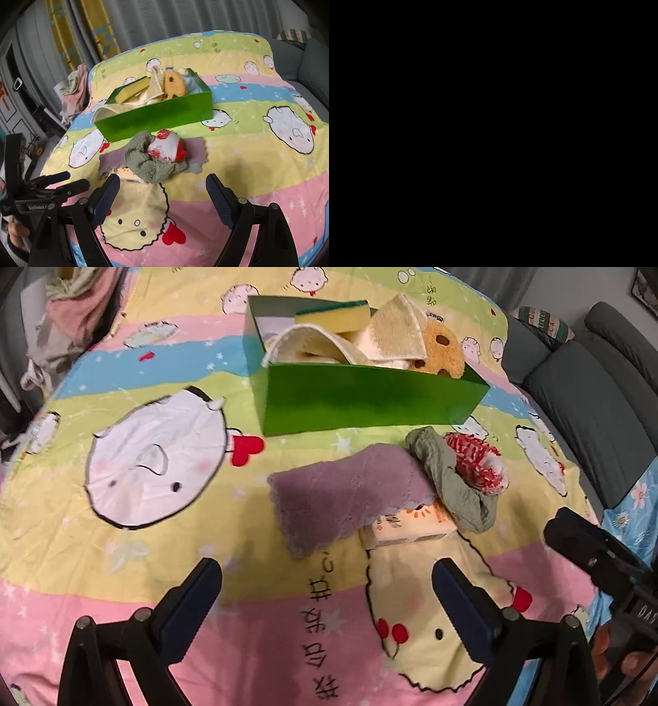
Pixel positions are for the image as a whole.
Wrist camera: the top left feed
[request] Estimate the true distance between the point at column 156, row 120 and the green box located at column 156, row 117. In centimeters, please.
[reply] 0.5
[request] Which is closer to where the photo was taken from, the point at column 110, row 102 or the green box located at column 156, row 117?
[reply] green box located at column 156, row 117
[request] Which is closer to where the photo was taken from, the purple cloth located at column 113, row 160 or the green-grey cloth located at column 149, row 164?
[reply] green-grey cloth
